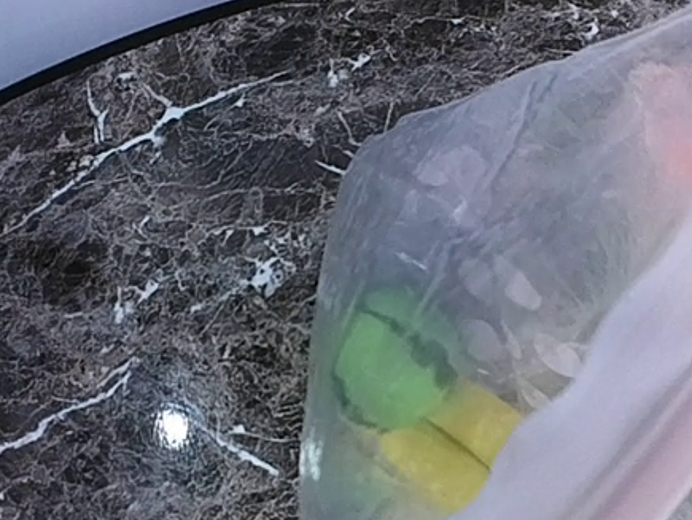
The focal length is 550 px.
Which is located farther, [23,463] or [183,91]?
[183,91]

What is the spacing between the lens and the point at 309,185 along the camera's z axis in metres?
0.409

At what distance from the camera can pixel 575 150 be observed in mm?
275

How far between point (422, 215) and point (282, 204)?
15.7 centimetres

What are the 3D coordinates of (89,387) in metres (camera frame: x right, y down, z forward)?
(-0.196, 0.096, 0.378)

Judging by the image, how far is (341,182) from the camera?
40.8 centimetres

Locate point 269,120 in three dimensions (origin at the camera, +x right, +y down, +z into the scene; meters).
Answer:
(-0.060, -0.112, 0.424)

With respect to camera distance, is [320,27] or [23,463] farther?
[320,27]

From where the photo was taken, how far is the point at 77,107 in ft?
1.434

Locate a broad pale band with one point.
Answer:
[688, 361]

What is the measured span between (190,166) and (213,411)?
19.0 centimetres

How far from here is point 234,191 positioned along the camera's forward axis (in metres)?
0.410

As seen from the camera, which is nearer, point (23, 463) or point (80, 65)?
point (23, 463)

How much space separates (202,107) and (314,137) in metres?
0.099

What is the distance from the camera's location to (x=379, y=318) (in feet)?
0.855

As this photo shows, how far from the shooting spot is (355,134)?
417 millimetres

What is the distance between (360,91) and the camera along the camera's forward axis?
0.427 meters

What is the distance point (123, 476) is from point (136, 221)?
0.644ft
